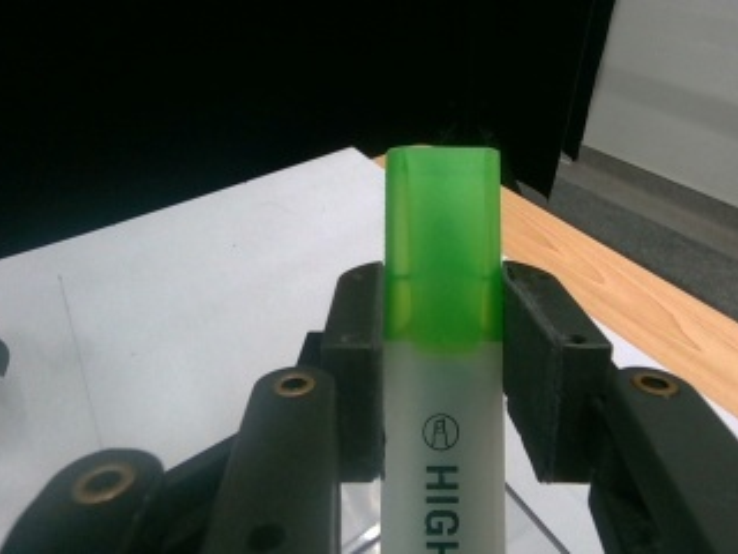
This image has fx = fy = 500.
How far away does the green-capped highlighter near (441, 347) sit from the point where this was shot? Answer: approximately 9.1 cm
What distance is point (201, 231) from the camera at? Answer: approximately 43.4 cm
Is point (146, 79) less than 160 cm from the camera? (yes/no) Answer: yes
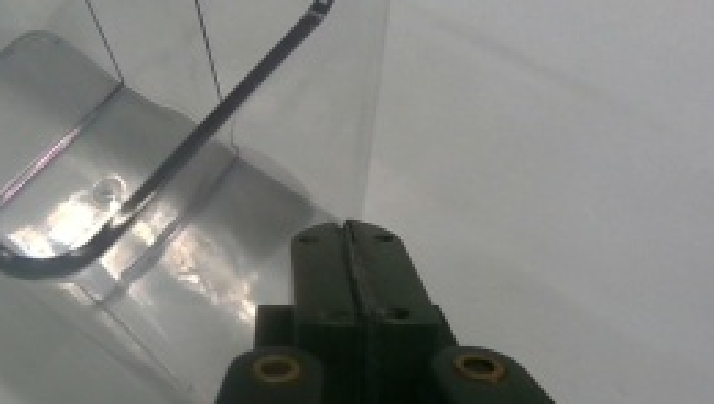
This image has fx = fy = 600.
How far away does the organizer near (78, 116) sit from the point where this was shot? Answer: approximately 16.6 cm
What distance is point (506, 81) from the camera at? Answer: approximately 17.8 cm
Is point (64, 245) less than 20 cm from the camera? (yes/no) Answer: yes
